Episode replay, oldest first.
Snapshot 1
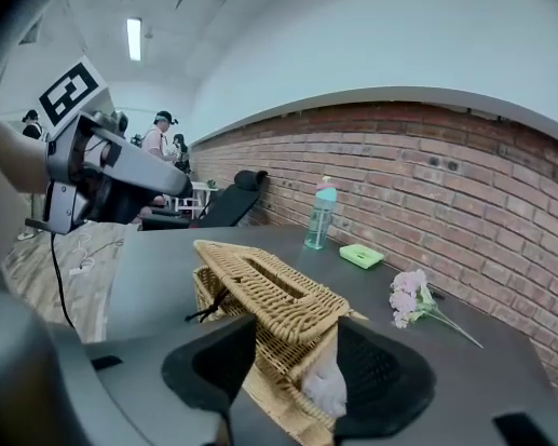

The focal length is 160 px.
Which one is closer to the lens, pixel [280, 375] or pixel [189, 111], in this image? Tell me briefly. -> Looks like pixel [280, 375].
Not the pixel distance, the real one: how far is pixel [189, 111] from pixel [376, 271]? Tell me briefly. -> 502.2 cm
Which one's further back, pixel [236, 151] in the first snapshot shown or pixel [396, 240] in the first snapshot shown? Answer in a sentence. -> Pixel [236, 151] in the first snapshot shown is further away.
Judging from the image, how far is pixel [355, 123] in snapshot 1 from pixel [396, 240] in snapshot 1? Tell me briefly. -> Straight line: 57.9 cm.
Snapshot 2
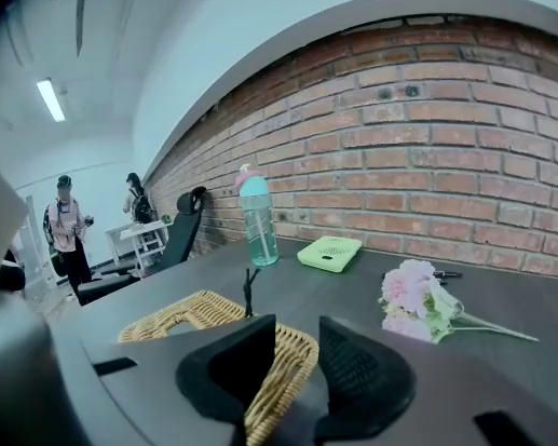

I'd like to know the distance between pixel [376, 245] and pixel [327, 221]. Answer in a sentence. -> I get 17.6 cm.
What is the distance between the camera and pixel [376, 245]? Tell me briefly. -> Roughly 43.2 cm.
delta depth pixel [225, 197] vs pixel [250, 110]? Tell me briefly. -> 26.2 cm behind.
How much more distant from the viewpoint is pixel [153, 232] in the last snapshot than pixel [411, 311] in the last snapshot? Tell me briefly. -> About 154.9 cm further away.
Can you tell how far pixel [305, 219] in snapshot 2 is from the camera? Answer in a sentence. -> The camera is 58.4 cm from pixel [305, 219] in snapshot 2.
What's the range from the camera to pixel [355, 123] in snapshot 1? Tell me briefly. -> 67.9 cm, roughly.
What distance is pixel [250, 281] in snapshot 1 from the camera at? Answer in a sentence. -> The camera is 12.8 cm from pixel [250, 281] in snapshot 1.
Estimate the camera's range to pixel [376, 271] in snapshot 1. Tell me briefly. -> 49.3 cm or so.
